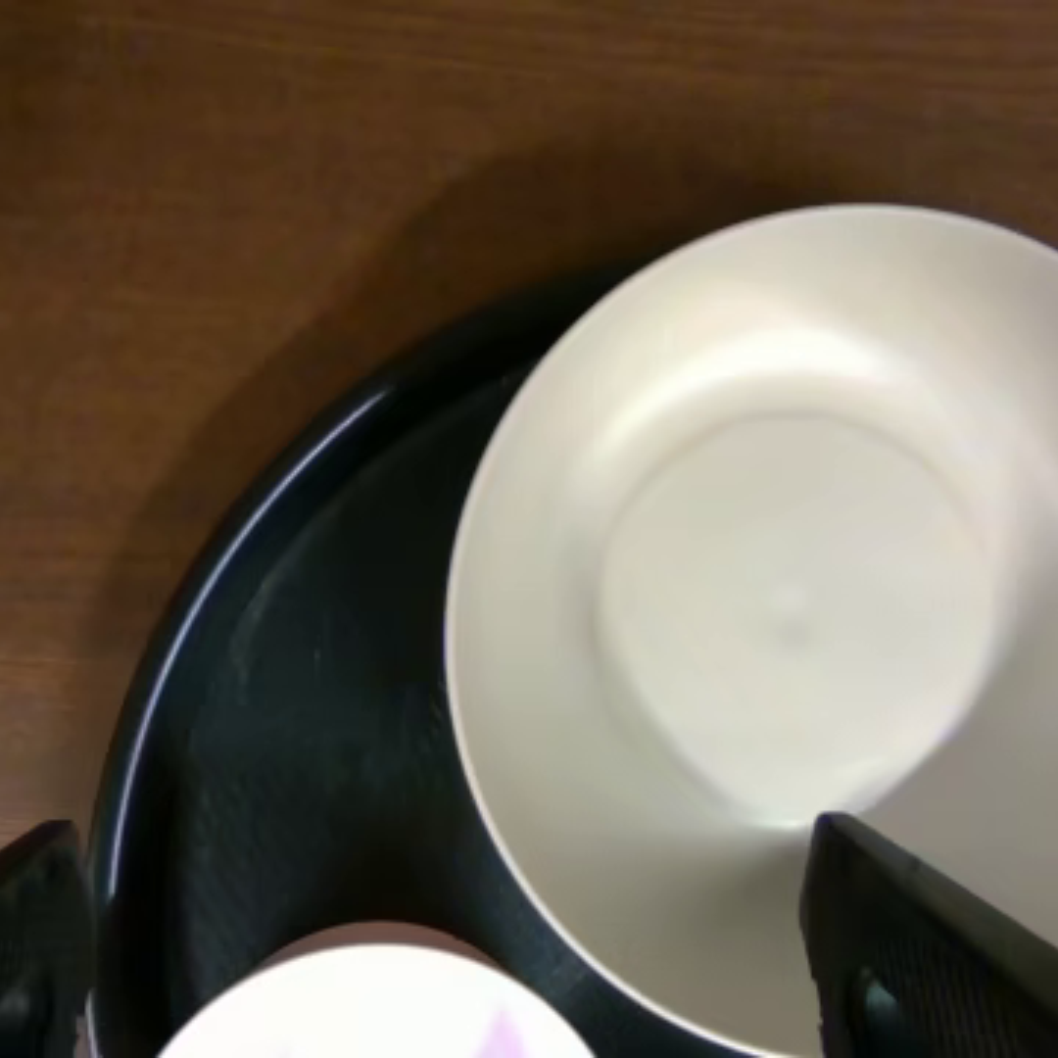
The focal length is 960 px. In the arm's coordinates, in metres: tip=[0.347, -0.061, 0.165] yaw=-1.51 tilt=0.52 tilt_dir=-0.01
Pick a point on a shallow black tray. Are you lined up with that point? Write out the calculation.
Shallow black tray: at (286, 824)
Spot straight below the gripper: (427, 691)
Gap right in the picture ~ -0.038 m
Gap up in the picture ~ -0.037 m
Picture right, in the arm's axes = (cos(yaw), sin(yaw)) = (cos(-1.51), sin(-1.51)) = (0.061, -0.998)
Picture up, in the arm's axes = (-sin(yaw), cos(yaw)) = (0.998, 0.061)
Move = gap right * picture right + gap up * picture up = -0.038 * (0.061, -0.998) + (-0.037) * (0.998, 0.061) = (-0.039, 0.036) m
New position = tip + move = (0.347, -0.061) + (-0.039, 0.036) = (0.308, -0.025) m
Length of the move = sqrt((-0.039)**2 + 0.036**2) = 0.053 m
Lined up (within 0.02 m)? 0.053 >= 0.02, so no
